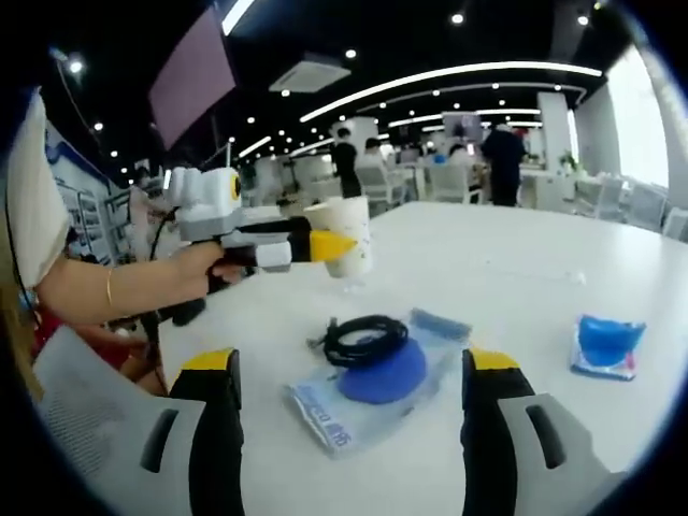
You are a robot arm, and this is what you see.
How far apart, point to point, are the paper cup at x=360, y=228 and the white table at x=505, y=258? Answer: About 1.3ft.
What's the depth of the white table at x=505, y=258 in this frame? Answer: About 1.4ft.
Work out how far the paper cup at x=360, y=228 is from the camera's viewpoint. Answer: About 0.8ft.
